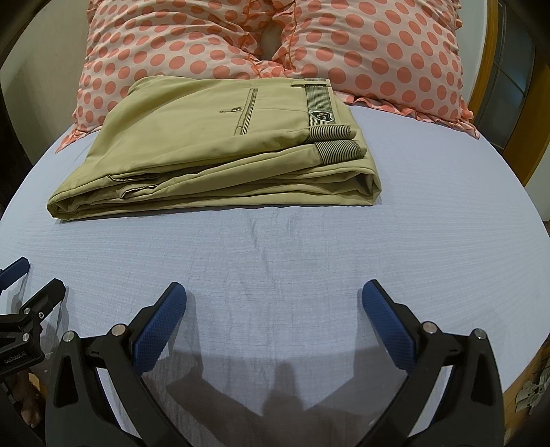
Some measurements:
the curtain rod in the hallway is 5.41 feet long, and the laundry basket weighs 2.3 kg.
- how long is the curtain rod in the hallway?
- the curtain rod in the hallway is 5.41 feet long.
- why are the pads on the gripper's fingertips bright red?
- they aren't red, the pads on the fingertips are dark blue.
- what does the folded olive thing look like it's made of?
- some kind of fabric
- Between the blue sheet @ (429, 241) and the surface at (247, 353), which is nearer the lens?
- the surface at (247, 353)
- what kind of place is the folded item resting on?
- it's resting on a bed covered with a pale bluish sheet.
- Which has the lower depth value, the surface at (327, 287) or the surface at (420, 209)?
- the surface at (327, 287)
- Along the viewing direction, how far away is the pants @ (220, 151)?
- around 0.137 m
- Tell me the distance between the camera and the surface at (210, 157).
- around 0.137 m
